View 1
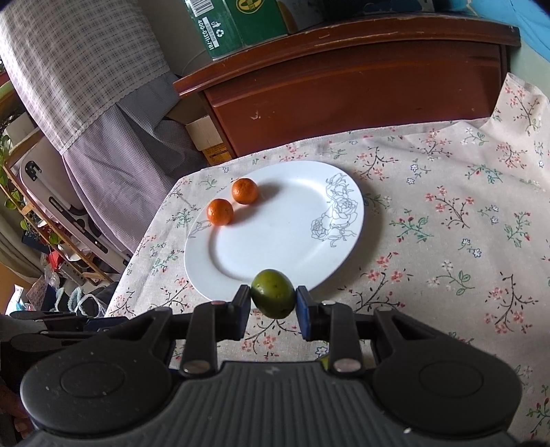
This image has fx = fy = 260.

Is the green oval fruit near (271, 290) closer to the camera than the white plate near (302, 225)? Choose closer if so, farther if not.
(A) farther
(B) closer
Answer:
(B) closer
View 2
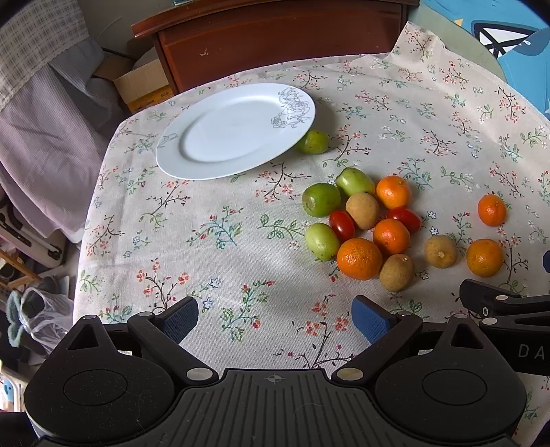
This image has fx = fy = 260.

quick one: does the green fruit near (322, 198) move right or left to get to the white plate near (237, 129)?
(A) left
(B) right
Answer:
(A) left
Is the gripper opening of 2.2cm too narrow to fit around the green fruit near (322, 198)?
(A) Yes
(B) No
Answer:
(A) Yes
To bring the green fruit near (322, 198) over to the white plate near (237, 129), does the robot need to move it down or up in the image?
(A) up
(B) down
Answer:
(A) up
